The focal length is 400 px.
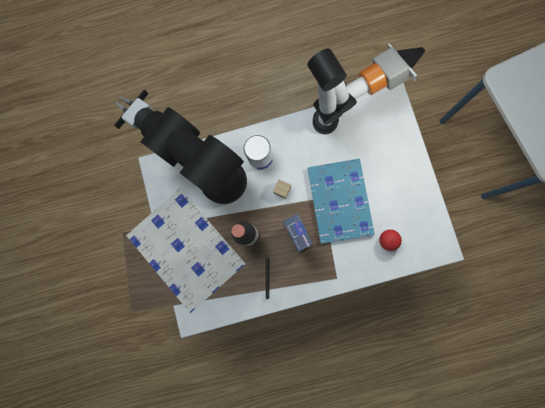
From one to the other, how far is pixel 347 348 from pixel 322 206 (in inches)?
33.88

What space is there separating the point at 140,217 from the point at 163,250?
740 mm

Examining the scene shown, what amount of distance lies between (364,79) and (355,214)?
365 mm

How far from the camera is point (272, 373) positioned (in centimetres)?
172.6

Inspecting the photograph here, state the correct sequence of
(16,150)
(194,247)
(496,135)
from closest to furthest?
(194,247)
(496,135)
(16,150)

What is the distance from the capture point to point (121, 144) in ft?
6.230

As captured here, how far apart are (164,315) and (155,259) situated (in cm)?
71.4

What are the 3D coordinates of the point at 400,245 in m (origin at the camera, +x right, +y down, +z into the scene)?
(0.350, 0.113, 1.099)

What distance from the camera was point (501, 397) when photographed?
1659 millimetres

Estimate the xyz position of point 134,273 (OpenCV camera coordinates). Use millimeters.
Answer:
(-402, 201, 1169)

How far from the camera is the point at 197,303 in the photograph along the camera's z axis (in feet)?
3.761

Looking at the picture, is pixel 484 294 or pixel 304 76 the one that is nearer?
pixel 484 294

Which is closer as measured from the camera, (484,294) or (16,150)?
(484,294)

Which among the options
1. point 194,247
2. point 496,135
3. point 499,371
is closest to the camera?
point 194,247

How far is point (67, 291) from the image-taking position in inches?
71.91

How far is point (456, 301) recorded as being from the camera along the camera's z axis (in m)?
1.717

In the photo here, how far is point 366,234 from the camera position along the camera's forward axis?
3.695ft

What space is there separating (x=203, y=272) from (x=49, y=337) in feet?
3.624

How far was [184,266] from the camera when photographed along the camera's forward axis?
1.162 meters

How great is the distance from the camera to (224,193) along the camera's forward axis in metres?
1.149

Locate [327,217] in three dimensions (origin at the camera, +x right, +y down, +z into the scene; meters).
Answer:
(0.155, 0.037, 1.139)

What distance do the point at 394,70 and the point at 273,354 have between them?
1.260 m
